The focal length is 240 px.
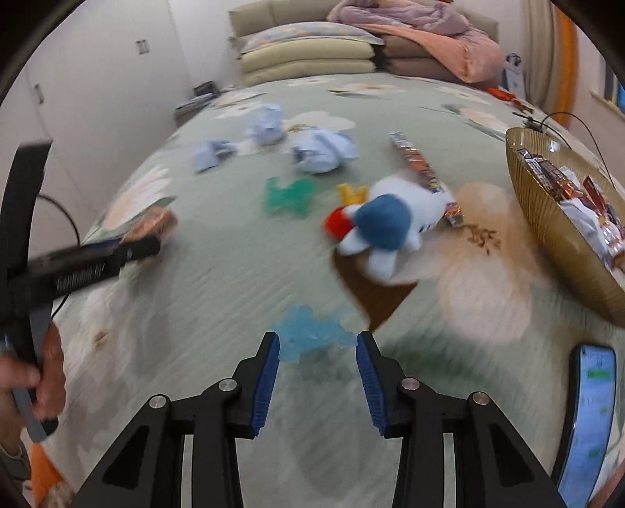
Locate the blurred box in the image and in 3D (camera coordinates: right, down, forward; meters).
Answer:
[152, 221], at (-0.154, -0.052, 0.186)

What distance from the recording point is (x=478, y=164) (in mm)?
226

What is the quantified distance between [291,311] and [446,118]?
0.44 m

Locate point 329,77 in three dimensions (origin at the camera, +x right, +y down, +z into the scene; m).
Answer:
(0.051, -0.762, 0.688)

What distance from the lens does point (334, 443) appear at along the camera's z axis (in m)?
0.10

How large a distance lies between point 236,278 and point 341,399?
10.9 cm

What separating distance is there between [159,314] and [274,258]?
0.336 feet

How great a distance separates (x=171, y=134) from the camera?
1.18 m

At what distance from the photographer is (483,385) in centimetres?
10.2

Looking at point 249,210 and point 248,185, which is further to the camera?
point 248,185

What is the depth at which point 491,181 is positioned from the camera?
0.20 metres

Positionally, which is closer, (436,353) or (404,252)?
(436,353)

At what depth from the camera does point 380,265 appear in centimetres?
14.6

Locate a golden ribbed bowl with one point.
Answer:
[547,223]

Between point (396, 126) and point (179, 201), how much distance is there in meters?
0.32

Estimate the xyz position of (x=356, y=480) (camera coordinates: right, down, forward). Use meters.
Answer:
(0.020, 0.102, 0.087)

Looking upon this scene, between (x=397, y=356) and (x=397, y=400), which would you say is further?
(x=397, y=356)

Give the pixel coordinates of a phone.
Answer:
[590, 410]

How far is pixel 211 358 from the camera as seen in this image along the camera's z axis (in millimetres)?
135

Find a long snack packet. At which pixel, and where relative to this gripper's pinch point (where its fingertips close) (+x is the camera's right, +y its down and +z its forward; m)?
[422, 168], offset (0.099, -0.138, 0.065)

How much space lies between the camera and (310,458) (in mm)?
97
